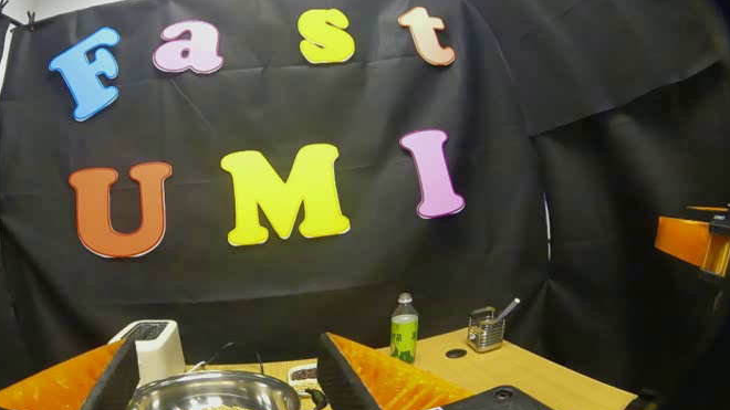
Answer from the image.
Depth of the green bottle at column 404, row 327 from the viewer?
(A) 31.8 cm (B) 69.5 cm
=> B
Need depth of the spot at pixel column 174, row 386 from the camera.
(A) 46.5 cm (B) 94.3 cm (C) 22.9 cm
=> A
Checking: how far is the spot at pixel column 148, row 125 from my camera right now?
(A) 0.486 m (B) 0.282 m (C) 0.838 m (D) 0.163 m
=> C
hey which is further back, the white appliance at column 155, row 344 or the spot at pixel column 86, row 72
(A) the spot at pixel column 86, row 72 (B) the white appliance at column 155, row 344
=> A
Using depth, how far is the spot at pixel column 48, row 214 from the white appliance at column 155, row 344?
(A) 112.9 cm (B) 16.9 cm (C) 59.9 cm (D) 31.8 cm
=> C
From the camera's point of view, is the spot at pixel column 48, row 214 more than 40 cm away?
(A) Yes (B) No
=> A
